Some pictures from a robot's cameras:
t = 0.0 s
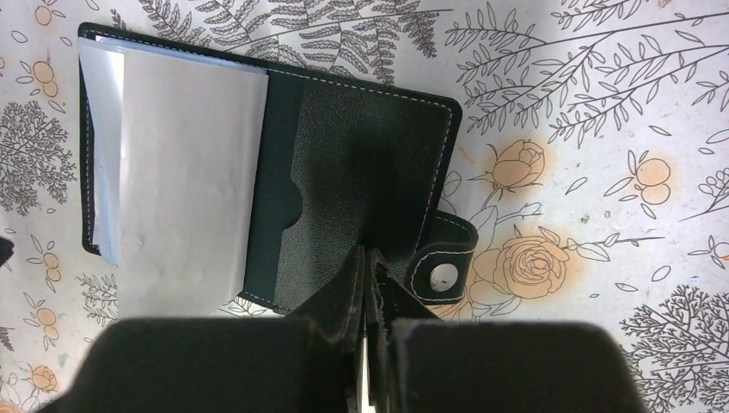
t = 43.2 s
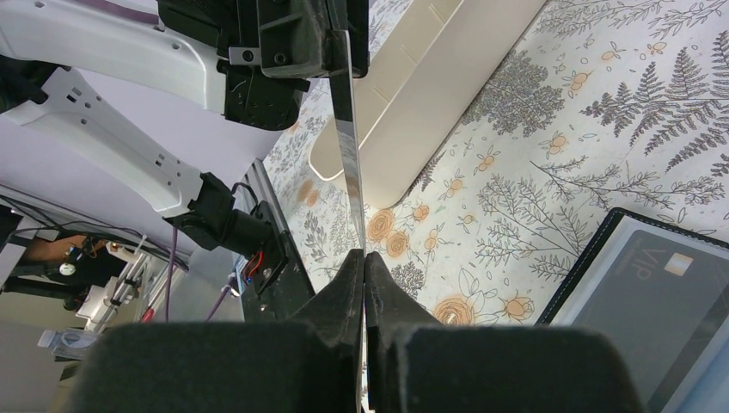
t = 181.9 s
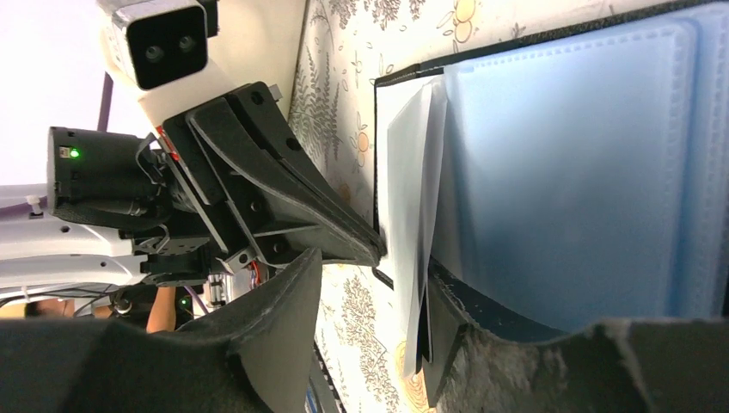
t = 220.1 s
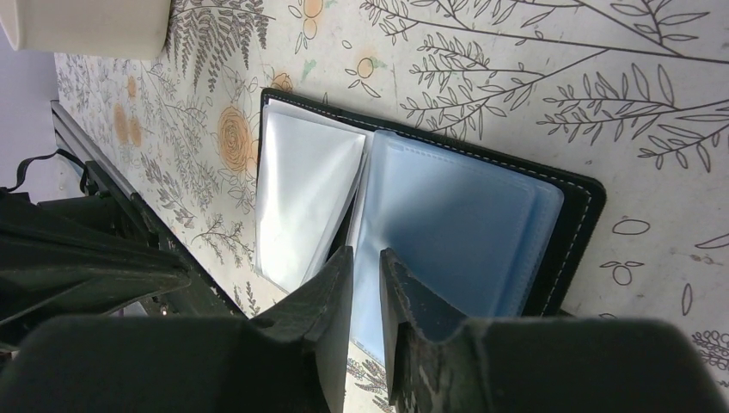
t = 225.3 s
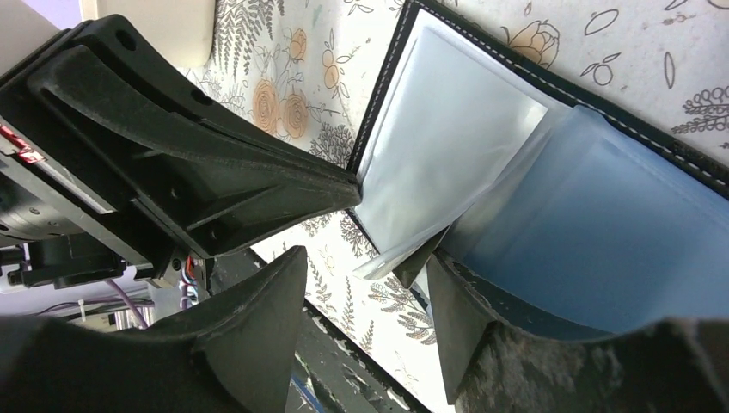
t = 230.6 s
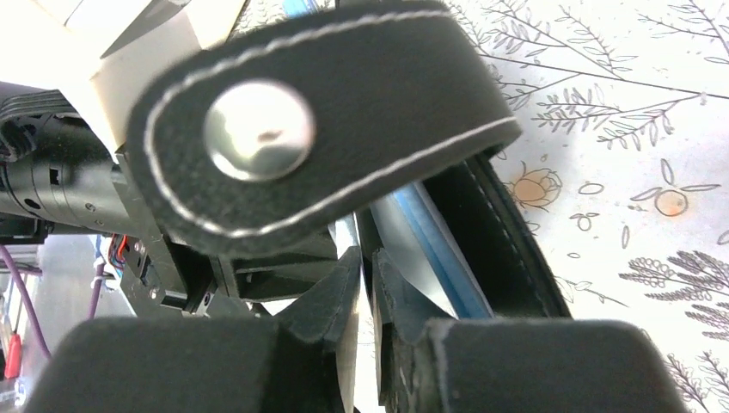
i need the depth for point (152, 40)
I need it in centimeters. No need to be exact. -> 12 cm
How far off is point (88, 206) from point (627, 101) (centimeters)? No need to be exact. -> 21 cm
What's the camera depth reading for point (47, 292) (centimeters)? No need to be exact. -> 60 cm
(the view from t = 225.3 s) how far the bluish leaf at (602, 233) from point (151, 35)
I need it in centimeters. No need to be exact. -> 32 cm
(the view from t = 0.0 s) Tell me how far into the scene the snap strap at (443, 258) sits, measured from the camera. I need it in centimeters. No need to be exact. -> 15 cm
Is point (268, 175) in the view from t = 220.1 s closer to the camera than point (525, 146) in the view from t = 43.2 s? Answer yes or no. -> yes
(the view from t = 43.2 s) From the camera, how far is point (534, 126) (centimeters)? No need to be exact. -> 31 cm
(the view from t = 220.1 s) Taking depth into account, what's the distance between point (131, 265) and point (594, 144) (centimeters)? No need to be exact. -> 19 cm
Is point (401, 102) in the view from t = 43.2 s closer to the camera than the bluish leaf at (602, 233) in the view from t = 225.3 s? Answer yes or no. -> no
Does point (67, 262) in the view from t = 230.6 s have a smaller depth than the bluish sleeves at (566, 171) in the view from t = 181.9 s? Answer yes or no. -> no
